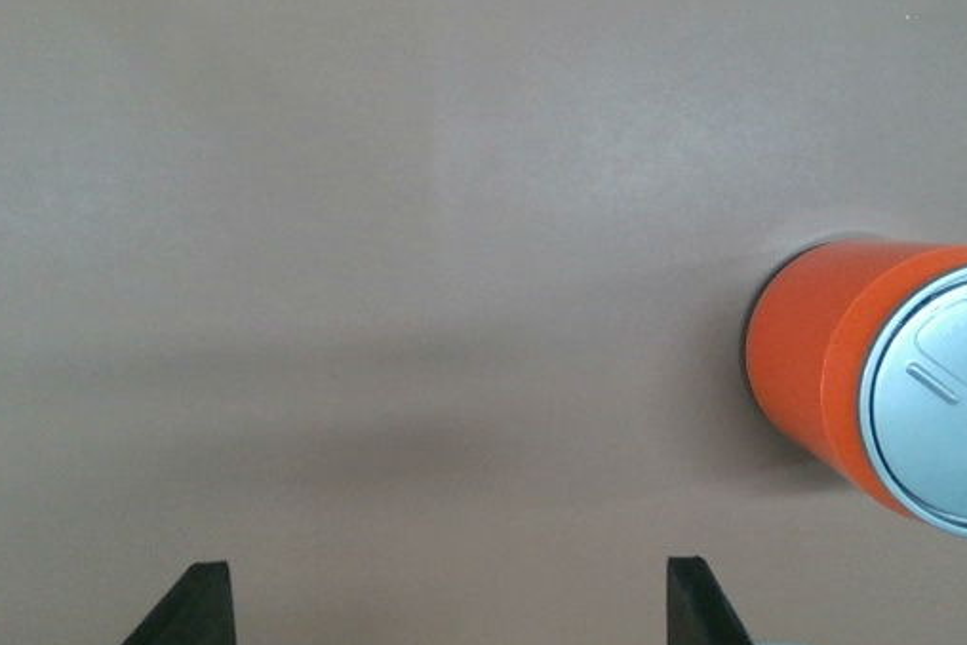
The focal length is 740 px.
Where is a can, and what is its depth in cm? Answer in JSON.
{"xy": [937, 370], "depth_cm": 41.7}
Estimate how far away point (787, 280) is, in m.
0.574
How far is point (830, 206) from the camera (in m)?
0.612
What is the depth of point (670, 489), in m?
0.643
